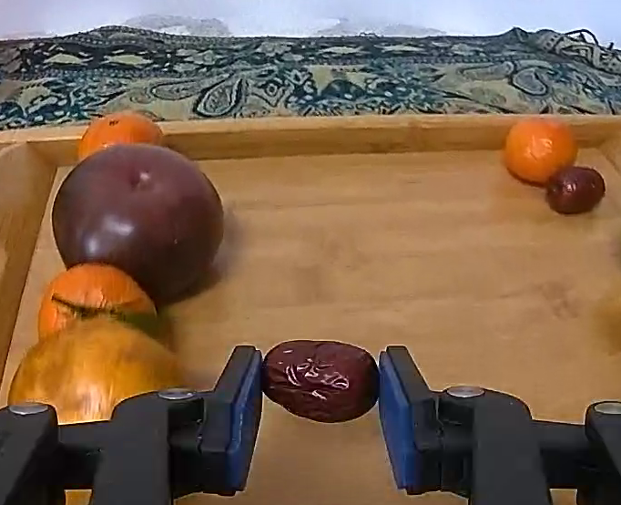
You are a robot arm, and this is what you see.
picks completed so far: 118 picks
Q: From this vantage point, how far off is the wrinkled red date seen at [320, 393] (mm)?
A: 142 mm
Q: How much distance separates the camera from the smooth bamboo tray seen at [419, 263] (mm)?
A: 279 mm
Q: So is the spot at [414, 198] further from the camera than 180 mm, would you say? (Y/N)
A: Y
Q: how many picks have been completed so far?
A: 118 picks have been completed so far.
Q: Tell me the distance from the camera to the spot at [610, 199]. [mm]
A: 323 mm
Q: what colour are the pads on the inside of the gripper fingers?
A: blue
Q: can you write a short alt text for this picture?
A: a robot gripper works over a wooden tray with assorted fruit, with a patterned cloth behind it.
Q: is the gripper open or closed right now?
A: closed around something
